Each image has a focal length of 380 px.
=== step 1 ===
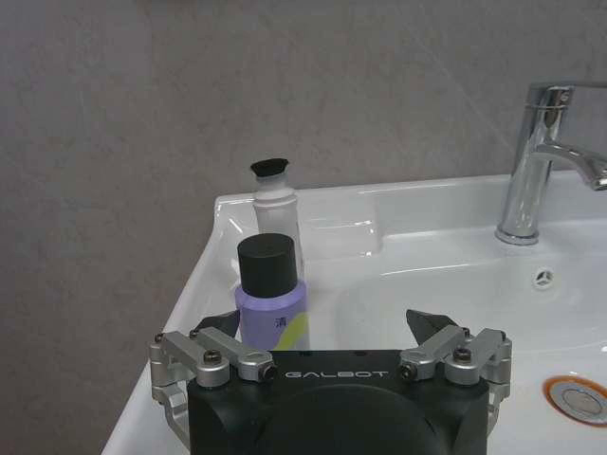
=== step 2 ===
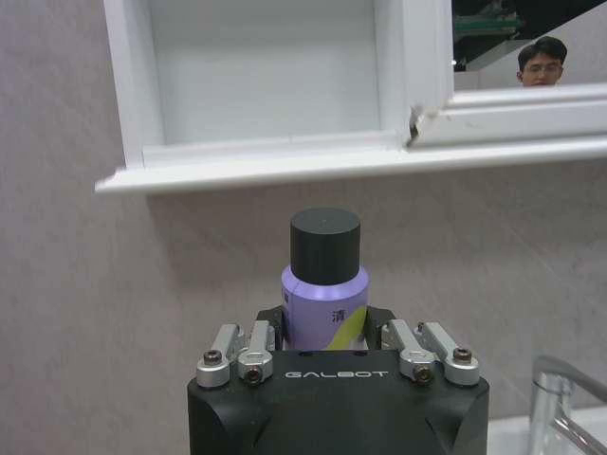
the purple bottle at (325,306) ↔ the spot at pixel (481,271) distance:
40.1cm
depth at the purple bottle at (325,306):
18.2cm
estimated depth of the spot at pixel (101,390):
48.5cm
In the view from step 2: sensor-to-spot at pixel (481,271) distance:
50.8cm
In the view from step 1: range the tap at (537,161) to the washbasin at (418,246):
17.0cm
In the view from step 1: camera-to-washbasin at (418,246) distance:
49.0cm
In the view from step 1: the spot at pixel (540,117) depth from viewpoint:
41.1cm
